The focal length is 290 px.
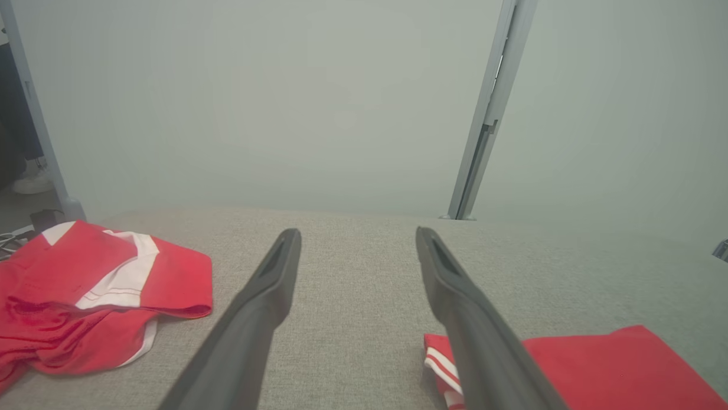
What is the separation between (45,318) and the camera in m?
0.197

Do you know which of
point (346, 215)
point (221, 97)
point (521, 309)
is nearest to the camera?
point (521, 309)

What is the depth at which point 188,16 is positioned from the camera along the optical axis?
1.818 ft

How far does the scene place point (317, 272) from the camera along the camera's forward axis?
0.310 metres

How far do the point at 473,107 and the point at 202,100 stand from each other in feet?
1.990

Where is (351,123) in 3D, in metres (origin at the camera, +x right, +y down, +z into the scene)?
(-0.030, -0.186, 0.673)

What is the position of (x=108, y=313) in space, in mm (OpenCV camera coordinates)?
(-190, 80, 205)

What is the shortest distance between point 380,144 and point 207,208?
0.408 meters

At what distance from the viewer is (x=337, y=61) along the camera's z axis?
0.619 meters

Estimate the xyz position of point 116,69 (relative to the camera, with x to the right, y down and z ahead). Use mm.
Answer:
(-499, -273, 572)

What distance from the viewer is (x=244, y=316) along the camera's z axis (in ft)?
0.226

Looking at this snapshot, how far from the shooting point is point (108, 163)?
64.6cm

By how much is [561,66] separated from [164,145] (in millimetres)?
921

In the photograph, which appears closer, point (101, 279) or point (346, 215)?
point (101, 279)

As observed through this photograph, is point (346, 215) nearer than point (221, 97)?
Yes

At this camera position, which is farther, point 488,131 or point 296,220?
point 488,131

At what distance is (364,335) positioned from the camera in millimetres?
241

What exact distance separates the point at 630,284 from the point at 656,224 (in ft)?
2.568

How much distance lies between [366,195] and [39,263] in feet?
1.970

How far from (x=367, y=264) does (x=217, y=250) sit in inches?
6.83

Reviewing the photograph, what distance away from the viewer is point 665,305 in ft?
1.045

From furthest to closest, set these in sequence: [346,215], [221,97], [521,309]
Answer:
[221,97]
[346,215]
[521,309]

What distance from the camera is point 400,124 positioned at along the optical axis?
2.259ft
